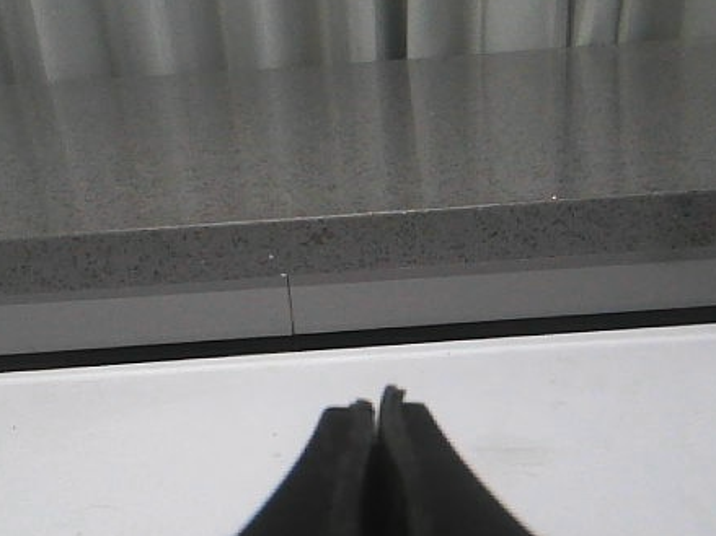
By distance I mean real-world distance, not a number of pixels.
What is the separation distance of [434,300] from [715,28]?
0.819 metres

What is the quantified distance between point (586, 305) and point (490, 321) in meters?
0.065

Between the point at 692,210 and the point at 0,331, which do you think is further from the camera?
the point at 0,331

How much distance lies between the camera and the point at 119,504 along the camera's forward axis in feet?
1.345

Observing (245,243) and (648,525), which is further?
(245,243)

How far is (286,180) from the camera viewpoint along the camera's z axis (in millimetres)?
586

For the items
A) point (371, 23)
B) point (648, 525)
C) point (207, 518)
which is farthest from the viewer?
point (371, 23)

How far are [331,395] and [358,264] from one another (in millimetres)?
86

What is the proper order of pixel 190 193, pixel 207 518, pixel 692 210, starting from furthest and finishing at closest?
pixel 190 193, pixel 692 210, pixel 207 518

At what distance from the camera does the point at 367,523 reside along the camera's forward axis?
0.336 feet

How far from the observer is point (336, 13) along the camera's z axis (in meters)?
1.092

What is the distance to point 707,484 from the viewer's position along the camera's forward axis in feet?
1.271

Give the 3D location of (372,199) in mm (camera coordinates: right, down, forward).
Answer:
(10, -45, 530)

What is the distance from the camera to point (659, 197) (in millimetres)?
493

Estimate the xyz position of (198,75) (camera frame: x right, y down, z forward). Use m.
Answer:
(-0.213, -0.257, 1.076)

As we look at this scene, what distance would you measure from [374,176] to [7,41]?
2.576 feet

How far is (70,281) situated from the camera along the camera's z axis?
1.711 ft

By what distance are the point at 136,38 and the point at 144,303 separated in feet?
2.248

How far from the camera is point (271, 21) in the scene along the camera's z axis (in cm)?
107.7

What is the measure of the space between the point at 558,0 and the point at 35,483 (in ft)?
2.912

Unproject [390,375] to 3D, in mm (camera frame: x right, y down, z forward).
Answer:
(21, 68, 507)

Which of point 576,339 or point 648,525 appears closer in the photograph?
point 648,525

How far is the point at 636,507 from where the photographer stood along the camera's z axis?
1.239ft
